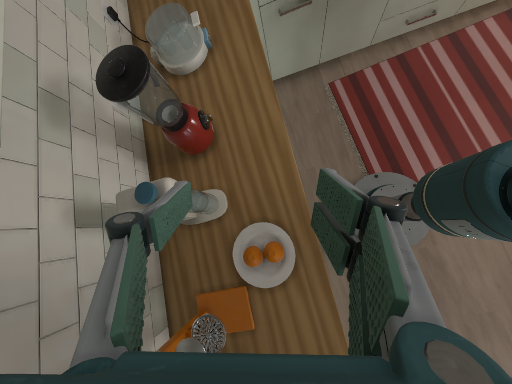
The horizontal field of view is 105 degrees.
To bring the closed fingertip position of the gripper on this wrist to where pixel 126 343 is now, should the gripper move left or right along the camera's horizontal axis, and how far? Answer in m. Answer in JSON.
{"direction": "left", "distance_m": 0.039}

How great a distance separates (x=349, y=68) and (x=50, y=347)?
7.310ft

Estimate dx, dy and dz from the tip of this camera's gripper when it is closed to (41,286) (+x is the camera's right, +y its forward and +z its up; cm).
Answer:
(-45.4, 24.4, -19.1)

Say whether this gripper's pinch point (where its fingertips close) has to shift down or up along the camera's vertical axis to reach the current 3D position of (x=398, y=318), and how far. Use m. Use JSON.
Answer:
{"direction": "down", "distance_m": 0.026}

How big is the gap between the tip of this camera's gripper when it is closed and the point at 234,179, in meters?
0.596

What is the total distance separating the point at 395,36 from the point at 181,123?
6.607 ft

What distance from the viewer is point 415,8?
4.398ft

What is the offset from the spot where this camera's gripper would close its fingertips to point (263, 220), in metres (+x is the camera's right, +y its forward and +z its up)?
(0.029, 0.540, -0.094)

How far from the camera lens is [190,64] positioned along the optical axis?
84.6cm

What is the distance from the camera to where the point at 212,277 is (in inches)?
28.46

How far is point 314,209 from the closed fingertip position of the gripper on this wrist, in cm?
6.2

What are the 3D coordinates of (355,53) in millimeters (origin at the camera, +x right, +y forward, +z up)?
(849, 1681, 1182)

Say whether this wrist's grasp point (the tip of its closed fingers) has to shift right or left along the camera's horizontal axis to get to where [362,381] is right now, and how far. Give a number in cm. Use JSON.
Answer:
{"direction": "right", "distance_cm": 2.2}

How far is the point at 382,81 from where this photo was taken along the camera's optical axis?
159.4 cm

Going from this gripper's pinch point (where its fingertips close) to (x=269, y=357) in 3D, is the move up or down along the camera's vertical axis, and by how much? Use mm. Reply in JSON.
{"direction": "down", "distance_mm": 27}

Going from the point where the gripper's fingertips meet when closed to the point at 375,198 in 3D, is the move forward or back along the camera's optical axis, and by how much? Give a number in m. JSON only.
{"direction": "back", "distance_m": 0.059}

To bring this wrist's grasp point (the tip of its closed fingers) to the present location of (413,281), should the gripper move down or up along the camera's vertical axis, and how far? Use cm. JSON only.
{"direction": "down", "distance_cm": 2.1}

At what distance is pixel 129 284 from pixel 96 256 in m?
0.629

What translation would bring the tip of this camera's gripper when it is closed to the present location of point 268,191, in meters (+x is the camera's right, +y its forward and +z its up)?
(0.048, 0.552, 0.012)

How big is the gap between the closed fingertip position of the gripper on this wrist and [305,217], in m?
0.546
